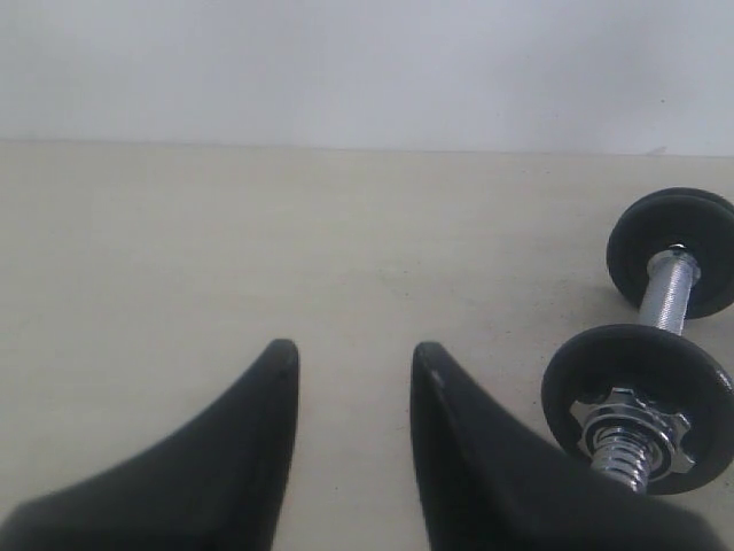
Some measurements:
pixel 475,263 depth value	48.1 centimetres.
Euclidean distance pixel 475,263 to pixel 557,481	41.9 centimetres.
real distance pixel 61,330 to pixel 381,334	22.9 centimetres.
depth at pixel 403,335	40.5 centimetres.
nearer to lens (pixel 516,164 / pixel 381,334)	Pixel 381,334.
